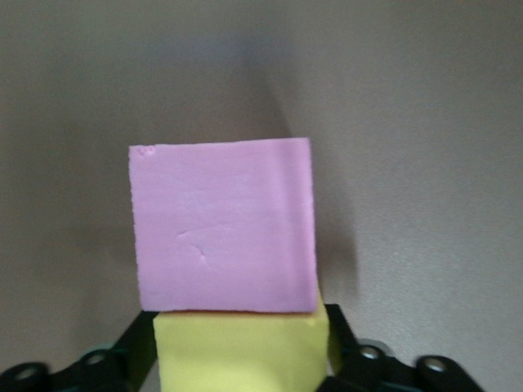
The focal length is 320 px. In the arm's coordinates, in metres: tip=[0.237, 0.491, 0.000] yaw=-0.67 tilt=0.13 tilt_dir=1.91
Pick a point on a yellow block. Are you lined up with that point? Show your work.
Yellow block: at (241, 350)
Spot straight below the gripper: (242, 312)
Error right in the picture ≈ 0.008 m
Error up in the picture ≈ 0.008 m (measured parallel to the ground, though from here the point appears below the landing spot)
Picture right, in the arm's axes = (cos(yaw), sin(yaw)) = (cos(-0.67), sin(-0.67)) = (0.784, -0.621)
Picture up, in the arm's axes = (-sin(yaw), cos(yaw)) = (0.621, 0.784)
Move = error right × picture right + error up × picture up = 0.008 × (0.784, -0.621) + 0.008 × (0.621, 0.784) = (0.011, 0.001) m
Goal = tip + move = (0.237, 0.491) + (0.011, 0.001) = (0.248, 0.492) m
Length of the move = √(0.011² + 0.001²) = 0.011 m
Lined up (within 0.02 m)? 0.011 < 0.02, so yes
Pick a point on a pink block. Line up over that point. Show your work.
Pink block: at (222, 227)
Spot straight below the gripper: (242, 312)
Error right in the picture ≈ 0.003 m
Error up in the picture ≈ 0.052 m
Picture right, in the arm's axes = (cos(yaw), sin(yaw)) = (cos(-0.67), sin(-0.67)) = (0.784, -0.621)
Picture up, in the arm's axes = (-sin(yaw), cos(yaw)) = (0.621, 0.784)
Move = error right × picture right + error up × picture up = 0.003 × (0.784, -0.621) + 0.052 × (0.621, 0.784) = (0.035, 0.039) m
Goal = tip + move = (0.237, 0.491) + (0.035, 0.039) = (0.272, 0.530) m
Length of the move = √(0.035² + 0.039²) = 0.052 m
Already lined up (within 0.02 m)? 0.052 ≥ 0.02, so no
